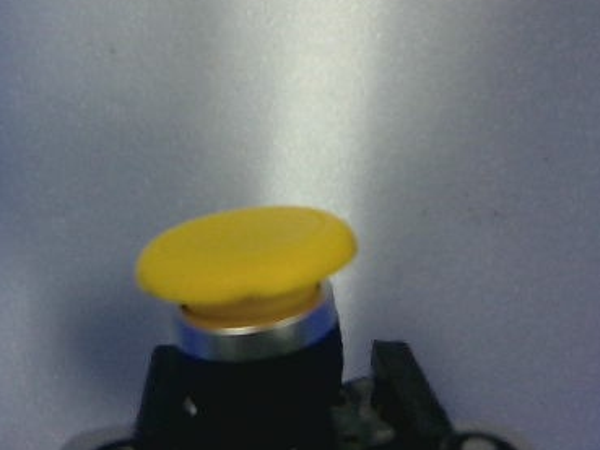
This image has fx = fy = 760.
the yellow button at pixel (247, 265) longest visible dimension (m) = 0.043
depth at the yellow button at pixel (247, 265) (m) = 0.140
